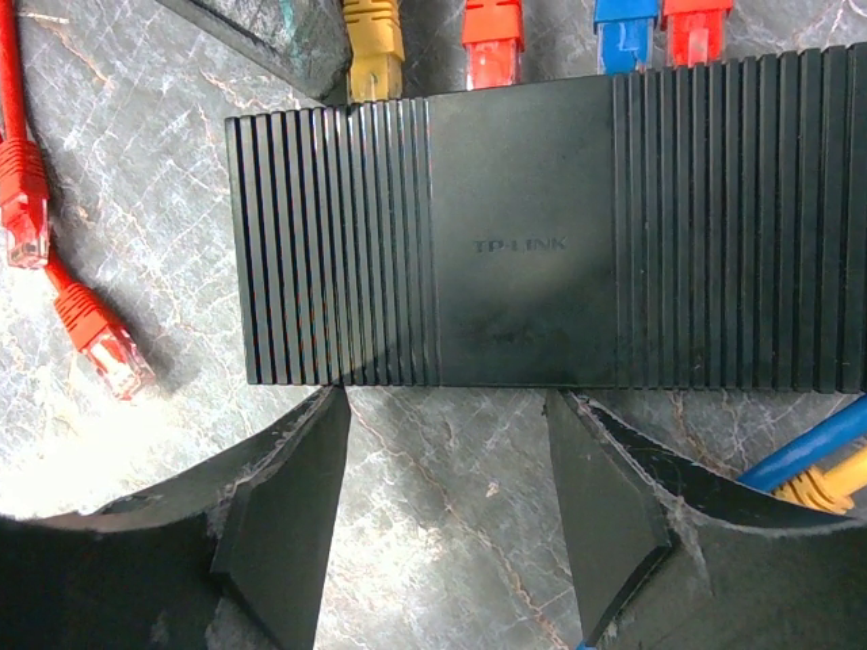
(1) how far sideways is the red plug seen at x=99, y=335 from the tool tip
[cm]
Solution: left: 10.8cm
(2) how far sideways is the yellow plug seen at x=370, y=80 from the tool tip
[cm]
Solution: left: 1.8cm
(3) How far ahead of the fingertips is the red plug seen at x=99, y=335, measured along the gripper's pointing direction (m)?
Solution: 0.030m
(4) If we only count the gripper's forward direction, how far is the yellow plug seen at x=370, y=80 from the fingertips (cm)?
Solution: 5.1cm
